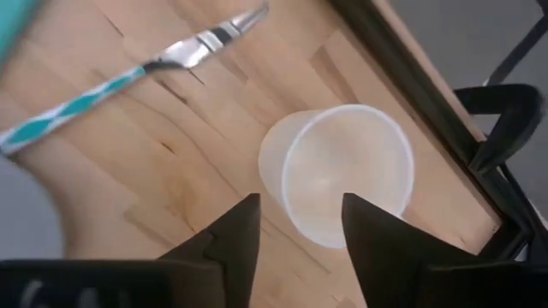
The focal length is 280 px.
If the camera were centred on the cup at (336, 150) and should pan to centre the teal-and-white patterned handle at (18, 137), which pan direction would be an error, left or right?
right
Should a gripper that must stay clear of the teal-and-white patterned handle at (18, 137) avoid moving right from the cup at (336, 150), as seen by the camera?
no
